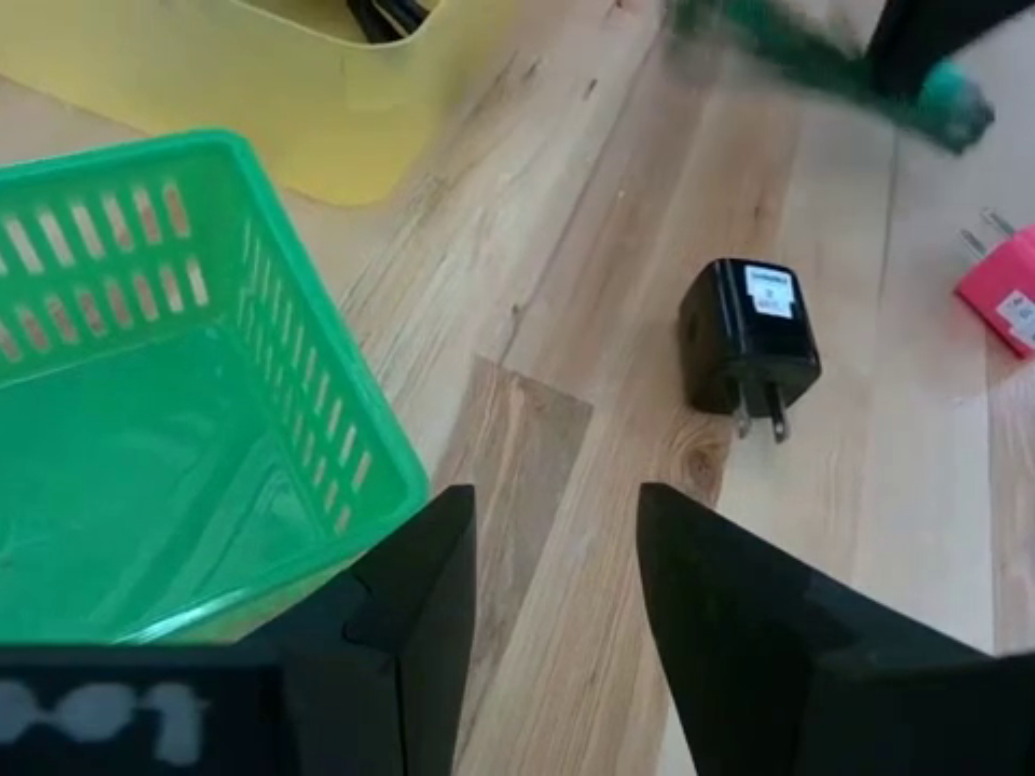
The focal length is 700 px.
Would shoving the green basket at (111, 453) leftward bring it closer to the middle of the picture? No.
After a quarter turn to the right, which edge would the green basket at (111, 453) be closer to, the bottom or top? Top.
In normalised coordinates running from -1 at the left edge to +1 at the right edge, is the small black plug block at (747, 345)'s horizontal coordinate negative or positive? Positive.
